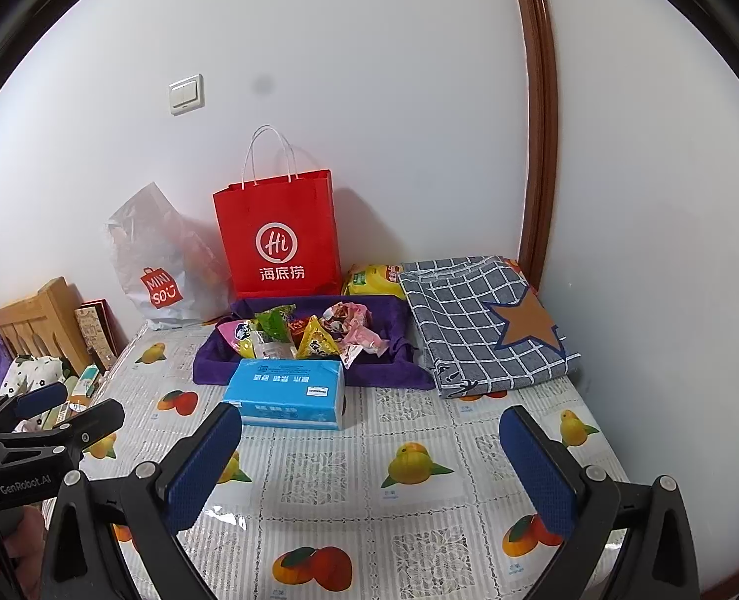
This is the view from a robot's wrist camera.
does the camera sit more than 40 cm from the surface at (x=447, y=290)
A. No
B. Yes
B
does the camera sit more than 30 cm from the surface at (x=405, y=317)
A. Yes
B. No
A
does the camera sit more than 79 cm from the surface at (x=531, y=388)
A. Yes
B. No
B
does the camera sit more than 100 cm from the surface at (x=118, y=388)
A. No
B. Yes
A
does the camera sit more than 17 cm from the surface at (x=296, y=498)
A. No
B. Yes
B
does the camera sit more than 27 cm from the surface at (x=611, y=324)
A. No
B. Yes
B
